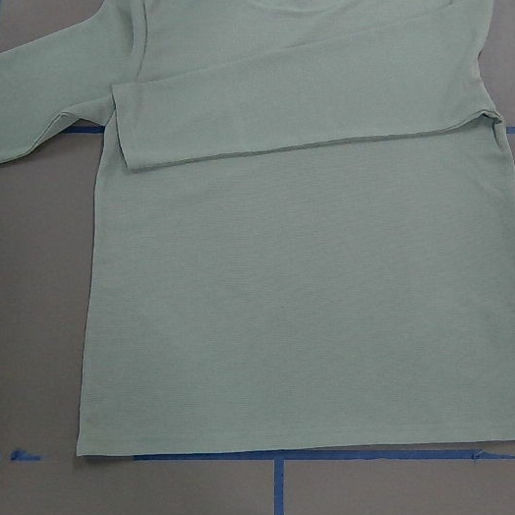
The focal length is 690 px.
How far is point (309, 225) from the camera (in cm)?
85.0
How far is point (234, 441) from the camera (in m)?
0.76
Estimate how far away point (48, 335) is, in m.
0.80
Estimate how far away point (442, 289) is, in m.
0.82
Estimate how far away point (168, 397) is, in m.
0.77
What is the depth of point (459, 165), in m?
0.88
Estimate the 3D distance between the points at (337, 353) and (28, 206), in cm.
42.2
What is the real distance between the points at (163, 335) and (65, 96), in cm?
35.3
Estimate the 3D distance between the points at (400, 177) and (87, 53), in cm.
45.4
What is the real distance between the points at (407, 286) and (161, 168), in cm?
34.1
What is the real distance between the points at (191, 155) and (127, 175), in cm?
8.4
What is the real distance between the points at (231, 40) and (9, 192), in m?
0.35
